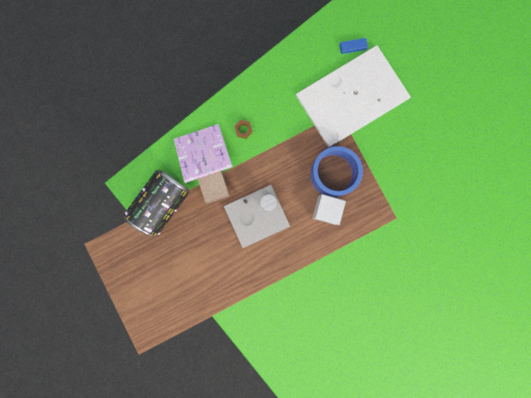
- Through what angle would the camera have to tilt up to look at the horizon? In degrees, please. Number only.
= 86
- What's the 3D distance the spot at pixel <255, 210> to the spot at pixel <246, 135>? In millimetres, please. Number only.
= 147
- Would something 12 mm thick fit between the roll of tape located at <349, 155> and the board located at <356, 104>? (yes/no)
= no
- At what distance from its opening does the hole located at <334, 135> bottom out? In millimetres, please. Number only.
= 3
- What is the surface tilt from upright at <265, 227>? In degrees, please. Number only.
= 90
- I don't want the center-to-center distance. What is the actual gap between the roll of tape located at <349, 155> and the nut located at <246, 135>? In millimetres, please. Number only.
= 134
